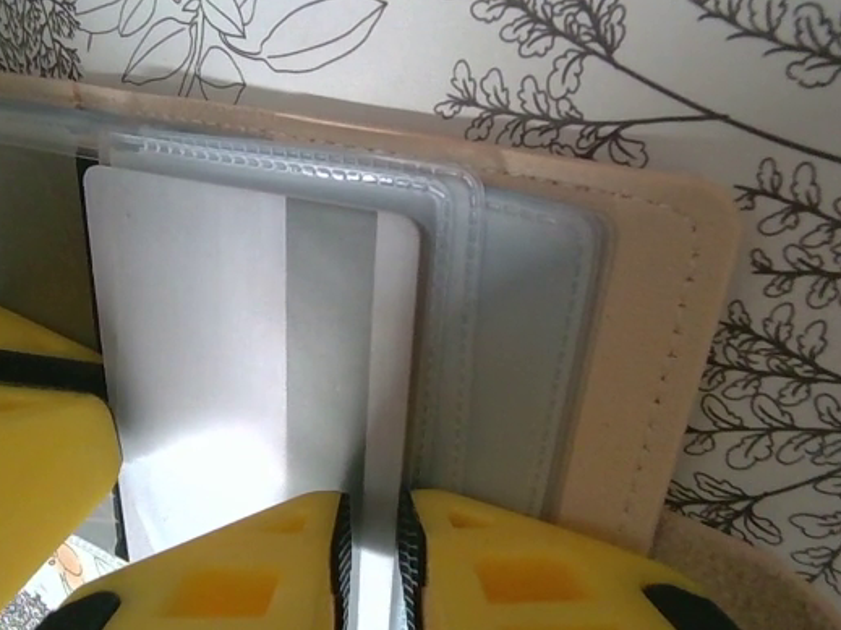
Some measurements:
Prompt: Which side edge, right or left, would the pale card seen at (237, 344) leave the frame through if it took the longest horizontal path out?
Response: right

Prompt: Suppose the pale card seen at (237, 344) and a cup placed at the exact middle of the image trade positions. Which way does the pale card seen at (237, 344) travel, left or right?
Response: right

